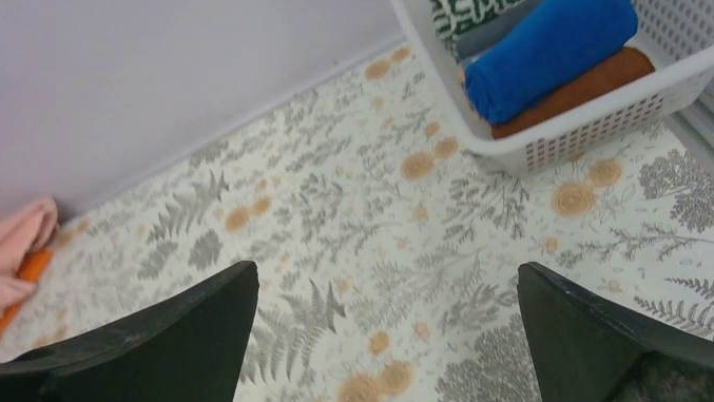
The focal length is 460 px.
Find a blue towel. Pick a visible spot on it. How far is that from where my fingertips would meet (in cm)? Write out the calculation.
Where the fingertips would meet: pixel (386, 268), depth ≈ 14.9 cm
Blue towel: pixel (579, 27), depth ≈ 40.5 cm
Forward = object depth - fingertip depth = 40.5 - 14.9 = 25.6 cm
Right of the fingertips ≈ 17.0 cm
Down from the fingertips ≈ -18.4 cm
Total distance = sqrt(forward^2 + right^2 + down^2) = sqrt(25.6^2 + 17.0^2 + (-18.4)^2) = 35.8 cm
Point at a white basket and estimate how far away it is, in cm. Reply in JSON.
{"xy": [706, 10], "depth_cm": 39.9}
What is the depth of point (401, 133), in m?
0.580
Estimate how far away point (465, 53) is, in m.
0.524
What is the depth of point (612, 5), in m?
0.402
